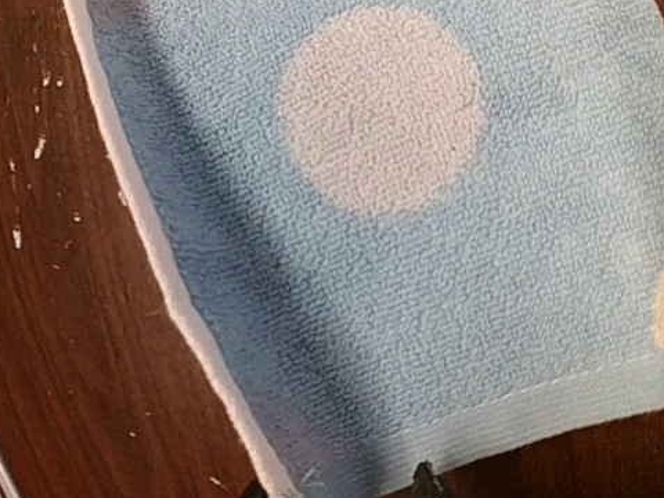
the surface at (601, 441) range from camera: 0.099 m
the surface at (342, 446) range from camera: 0.106 m
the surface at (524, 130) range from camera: 0.095 m
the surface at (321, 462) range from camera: 0.102 m
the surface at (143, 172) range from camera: 0.108 m
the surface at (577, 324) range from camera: 0.097 m
